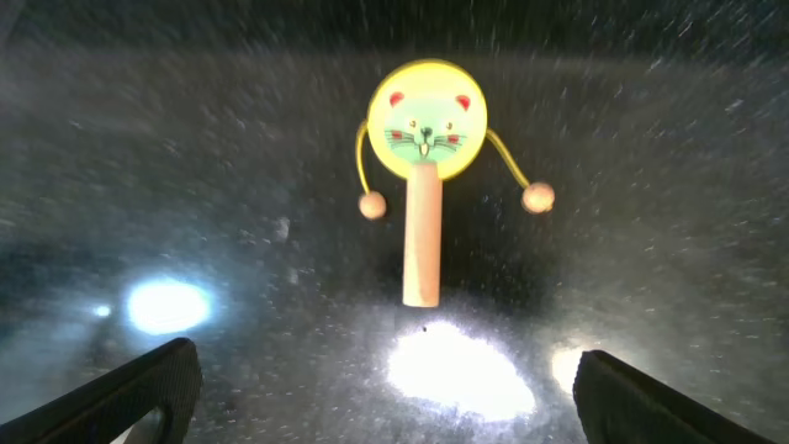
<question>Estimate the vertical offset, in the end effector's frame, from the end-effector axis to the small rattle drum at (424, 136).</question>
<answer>2.8 cm up.</answer>
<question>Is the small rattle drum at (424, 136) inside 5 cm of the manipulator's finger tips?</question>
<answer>No.</answer>
